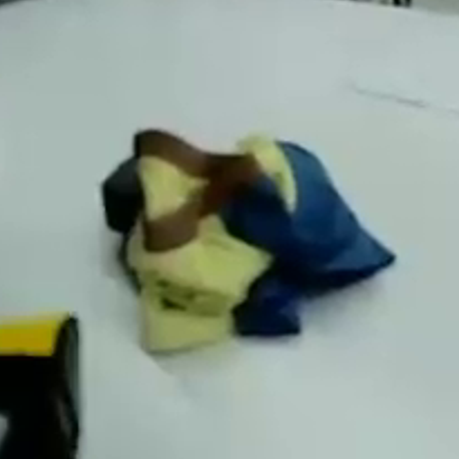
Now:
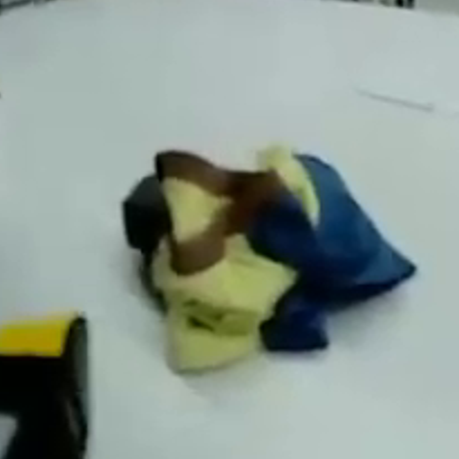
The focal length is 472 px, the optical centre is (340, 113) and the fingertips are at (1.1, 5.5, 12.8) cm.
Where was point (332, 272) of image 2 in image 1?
[307, 257]
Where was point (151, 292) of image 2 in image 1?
[126, 272]
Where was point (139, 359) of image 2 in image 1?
[114, 341]
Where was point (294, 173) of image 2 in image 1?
[273, 158]
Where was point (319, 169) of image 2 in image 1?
[299, 156]
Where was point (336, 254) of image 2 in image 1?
[311, 240]
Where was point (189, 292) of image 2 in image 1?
[161, 271]
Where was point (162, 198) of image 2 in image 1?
[137, 176]
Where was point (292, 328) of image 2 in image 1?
[265, 312]
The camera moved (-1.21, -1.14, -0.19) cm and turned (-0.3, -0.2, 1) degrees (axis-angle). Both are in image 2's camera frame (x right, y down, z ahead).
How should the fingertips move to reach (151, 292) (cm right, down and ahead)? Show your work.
In image 1: (126, 272)
Lens distortion: too large to triangulate
Estimated depth: about 30.2 cm
Right of the camera: about -13.6 cm
Down from the camera: about 12.8 cm
Offset = (right, down, depth) - fingertips = (-13.6, 12.8, 30.2) - (1.1, 5.5, 12.8) = (-14.7, 7.3, 17.4) cm
Between the fingers? no
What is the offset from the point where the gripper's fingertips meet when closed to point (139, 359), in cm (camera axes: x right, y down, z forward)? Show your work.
In image 1: (114, 341)
Lens distortion: too large to triangulate
Estimated depth: about 24.5 cm
Right of the camera: about -12.5 cm
Down from the camera: about 15.2 cm
Offset = (right, down, depth) - fingertips = (-12.5, 15.2, 24.5) - (1.1, 5.5, 12.8) = (-13.6, 9.7, 11.7) cm
Between the fingers? no
